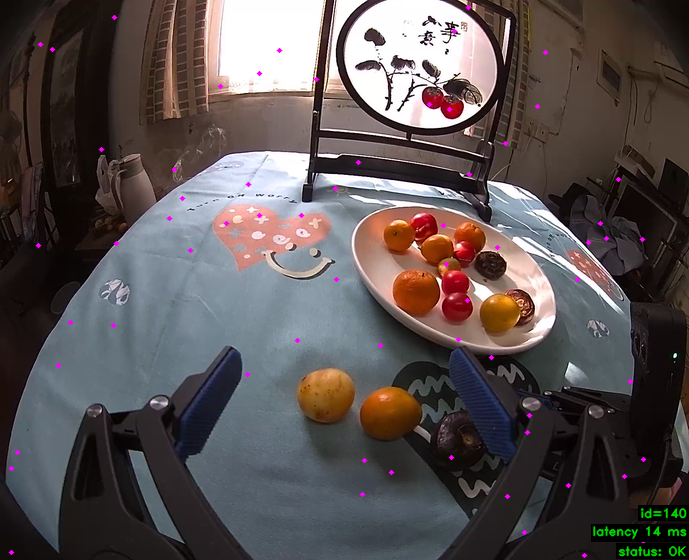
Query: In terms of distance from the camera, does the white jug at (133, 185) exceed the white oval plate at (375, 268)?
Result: yes
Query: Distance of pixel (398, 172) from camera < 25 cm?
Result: no
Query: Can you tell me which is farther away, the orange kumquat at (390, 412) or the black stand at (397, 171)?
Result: black stand
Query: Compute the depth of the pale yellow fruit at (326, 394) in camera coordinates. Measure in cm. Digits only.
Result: 15.3
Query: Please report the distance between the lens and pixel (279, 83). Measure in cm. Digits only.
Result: 82.8
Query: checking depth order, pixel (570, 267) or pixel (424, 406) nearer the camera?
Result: pixel (424, 406)
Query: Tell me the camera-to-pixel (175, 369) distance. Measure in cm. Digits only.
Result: 17.0
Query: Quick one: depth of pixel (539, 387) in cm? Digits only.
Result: 18.4
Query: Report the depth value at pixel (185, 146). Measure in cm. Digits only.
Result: 93.9
